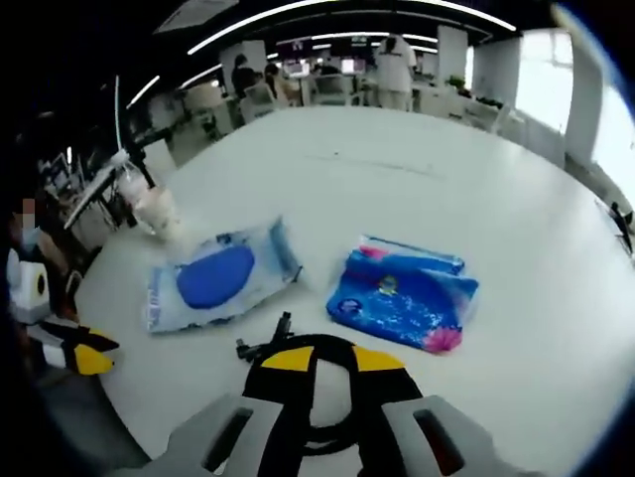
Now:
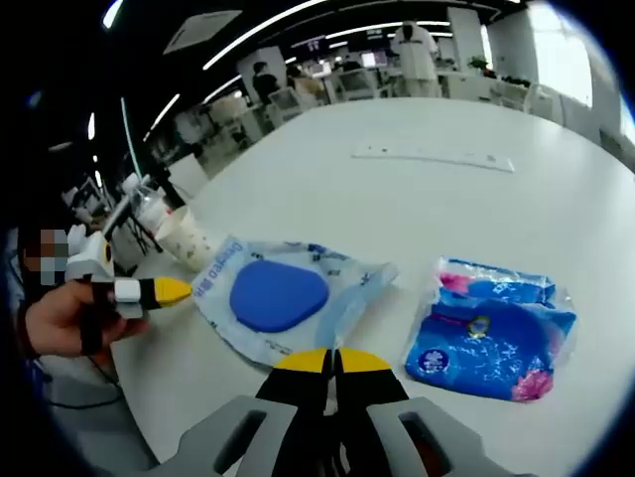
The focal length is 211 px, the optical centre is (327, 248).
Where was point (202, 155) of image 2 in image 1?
[172, 141]
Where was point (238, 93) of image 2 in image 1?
[215, 83]
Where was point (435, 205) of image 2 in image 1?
[367, 199]
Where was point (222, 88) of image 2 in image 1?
[201, 76]
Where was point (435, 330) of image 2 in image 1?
[350, 284]
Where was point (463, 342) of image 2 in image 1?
[375, 295]
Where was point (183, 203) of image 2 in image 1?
[154, 185]
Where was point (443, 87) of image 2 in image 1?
[415, 101]
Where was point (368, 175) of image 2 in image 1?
[318, 173]
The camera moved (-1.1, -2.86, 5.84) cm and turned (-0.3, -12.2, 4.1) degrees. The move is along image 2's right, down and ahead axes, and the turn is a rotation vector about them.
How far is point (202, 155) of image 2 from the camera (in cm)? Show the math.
In image 1: (172, 141)
Lens distortion: too large to triangulate
Estimated depth ≈ 382.7 cm
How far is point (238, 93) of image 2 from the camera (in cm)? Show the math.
In image 1: (215, 83)
Lens distortion: too large to triangulate
Estimated depth ≈ 326.8 cm
